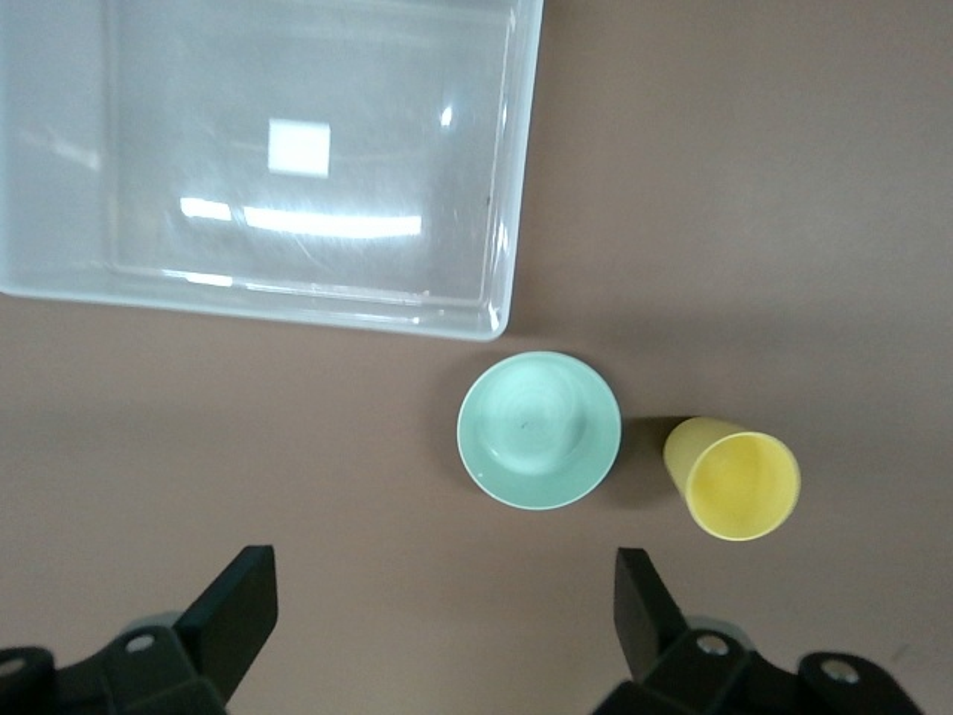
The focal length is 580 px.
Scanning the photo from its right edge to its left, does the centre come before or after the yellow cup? after
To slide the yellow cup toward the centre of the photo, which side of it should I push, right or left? right
